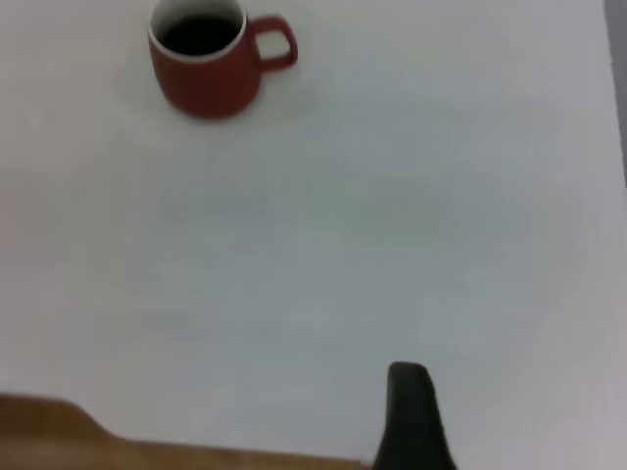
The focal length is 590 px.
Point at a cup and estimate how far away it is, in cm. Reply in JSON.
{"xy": [206, 77], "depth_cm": 50.2}
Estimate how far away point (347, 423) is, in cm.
46.8
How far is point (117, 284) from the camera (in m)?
0.506
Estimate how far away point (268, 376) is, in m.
0.480
